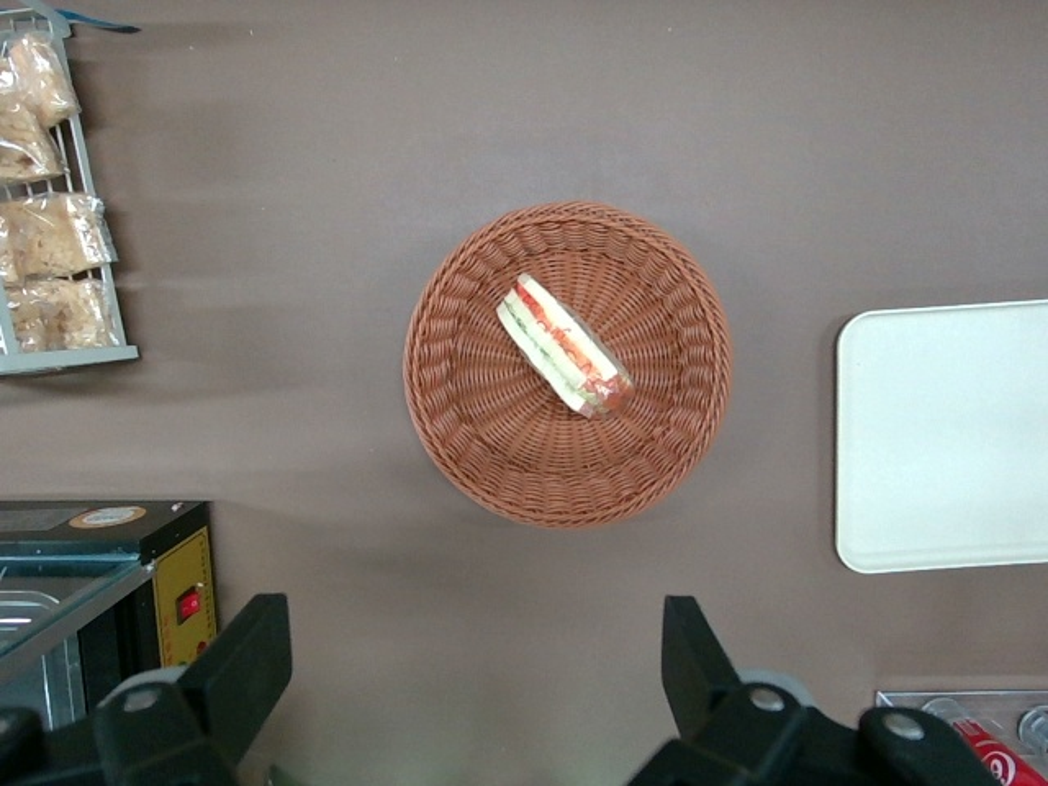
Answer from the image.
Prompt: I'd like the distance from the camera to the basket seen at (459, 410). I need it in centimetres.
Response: 61.6

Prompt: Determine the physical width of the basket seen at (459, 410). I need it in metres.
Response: 0.292

